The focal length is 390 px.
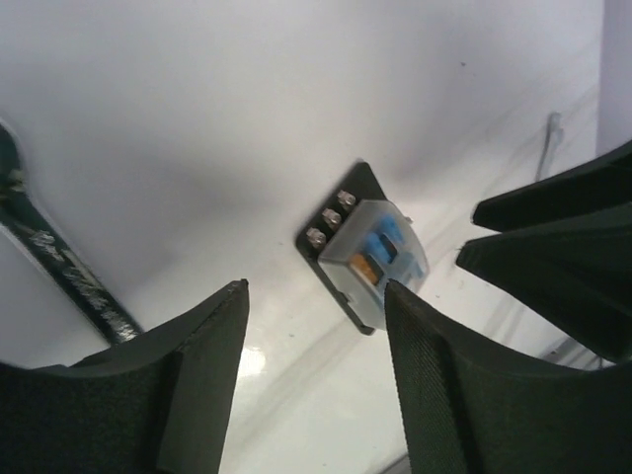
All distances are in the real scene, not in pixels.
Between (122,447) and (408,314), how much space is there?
76mm

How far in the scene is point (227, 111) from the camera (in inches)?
6.92

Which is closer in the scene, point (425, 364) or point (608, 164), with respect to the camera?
point (425, 364)

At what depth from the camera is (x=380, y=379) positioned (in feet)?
0.855

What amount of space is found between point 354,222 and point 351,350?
3.19 inches

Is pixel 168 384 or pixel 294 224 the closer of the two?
pixel 168 384

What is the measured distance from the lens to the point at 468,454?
0.228ft

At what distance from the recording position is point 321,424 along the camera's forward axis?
22.7 centimetres

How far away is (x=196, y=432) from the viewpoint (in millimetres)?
88

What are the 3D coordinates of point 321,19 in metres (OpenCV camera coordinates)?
(0.003, -0.119, 0.208)

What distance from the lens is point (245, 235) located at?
186 mm

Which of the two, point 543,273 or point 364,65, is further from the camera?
point 364,65

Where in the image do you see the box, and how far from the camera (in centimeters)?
(370, 258), 20.6 centimeters

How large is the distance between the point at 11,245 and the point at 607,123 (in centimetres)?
72.3

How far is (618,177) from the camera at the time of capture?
7.39 inches

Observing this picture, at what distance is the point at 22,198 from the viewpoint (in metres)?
0.126

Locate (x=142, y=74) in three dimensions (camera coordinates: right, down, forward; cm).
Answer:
(-6.8, -6.4, 15.0)
